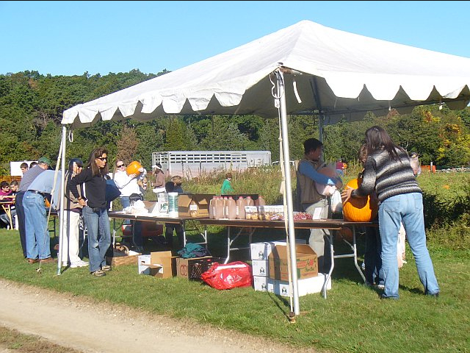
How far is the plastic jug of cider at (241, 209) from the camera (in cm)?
787.9
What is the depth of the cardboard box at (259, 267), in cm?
709.0
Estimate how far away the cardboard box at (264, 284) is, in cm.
707.8
